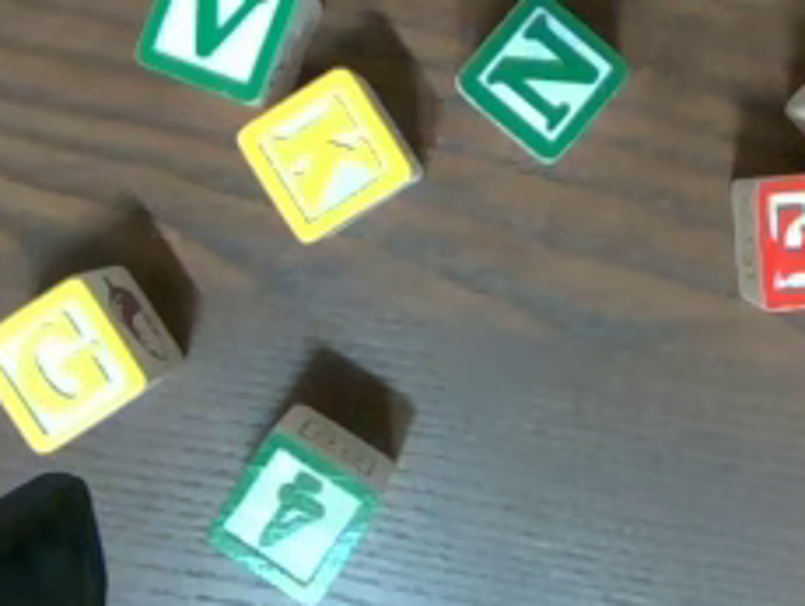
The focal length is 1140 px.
If the image were flipped left-to-right, on which side of the green block at <544, 71> would the pale yellow-faced cube at <78, 352> be, right or left?
=> right
If a sheet slid horizontally across the camera's lens and covered the yellow cube at <327, 152> before the pale yellow-faced cube at <78, 352>, which side did it come in from, right or left?
=> right
Which direction should a lid resting on the yellow cube at <327, 152> be shifted in the image to cover the green block at <544, 71> instead, right or left?
=> right
